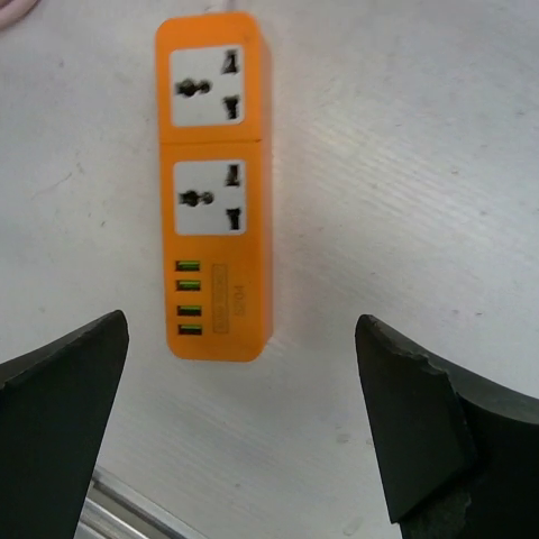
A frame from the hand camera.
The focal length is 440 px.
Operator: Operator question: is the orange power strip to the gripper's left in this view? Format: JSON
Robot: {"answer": true}
